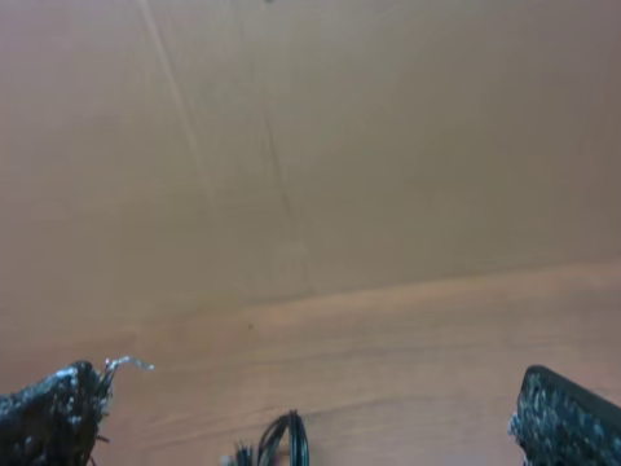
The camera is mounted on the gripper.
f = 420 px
real distance pixel [507, 82] to the brown cardboard wall located at [359, 154] (millimeters):
244
pixel [177, 229] to pixel [158, 306] dist (millimeters):
200
camera-to-brown cardboard wall located at [359, 154] distance (millimeters):
690
range pixel [395, 313] to pixel [572, 241] (millimeters):
332
farther from camera (pixel [166, 259] vs pixel [572, 241]):
pixel [166, 259]
pixel [540, 251] z-depth (millimeters):
731
